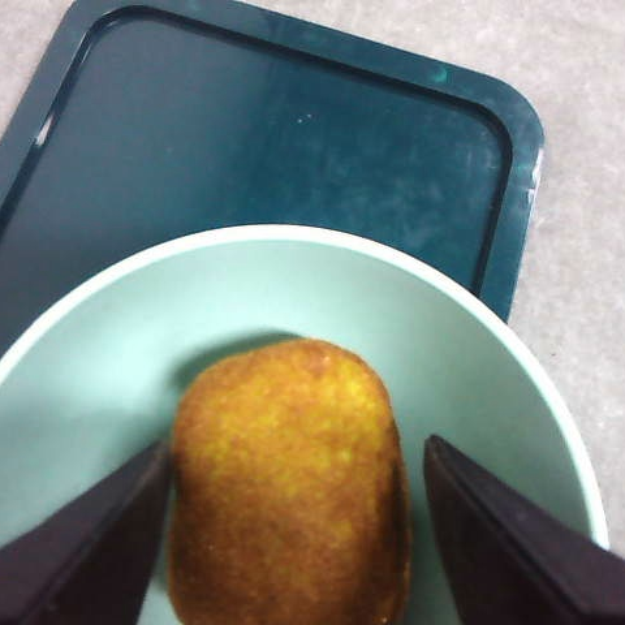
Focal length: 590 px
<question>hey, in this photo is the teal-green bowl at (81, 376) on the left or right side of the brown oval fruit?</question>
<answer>Left.</answer>
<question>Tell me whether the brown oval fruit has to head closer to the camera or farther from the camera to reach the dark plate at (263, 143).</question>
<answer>Farther.</answer>
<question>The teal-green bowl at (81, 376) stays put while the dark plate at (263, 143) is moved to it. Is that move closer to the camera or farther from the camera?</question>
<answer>Closer.</answer>
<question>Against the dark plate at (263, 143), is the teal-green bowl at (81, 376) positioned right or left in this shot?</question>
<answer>Left.</answer>
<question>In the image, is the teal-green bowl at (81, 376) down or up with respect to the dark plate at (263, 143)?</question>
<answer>Down.</answer>
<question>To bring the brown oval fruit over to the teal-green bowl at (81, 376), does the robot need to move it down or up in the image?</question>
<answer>Up.</answer>
